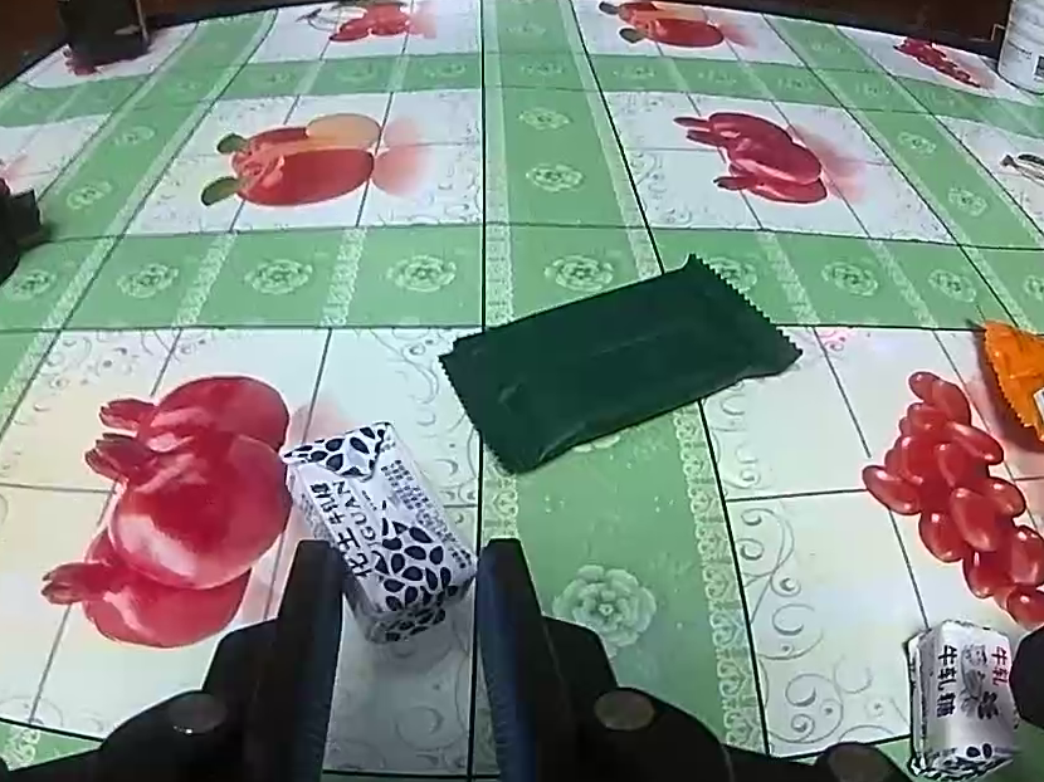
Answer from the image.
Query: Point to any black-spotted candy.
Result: (x=376, y=527)
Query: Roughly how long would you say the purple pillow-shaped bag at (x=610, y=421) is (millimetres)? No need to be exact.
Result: I don't see any purple pillow-shaped bag in this image.
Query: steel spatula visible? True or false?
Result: false
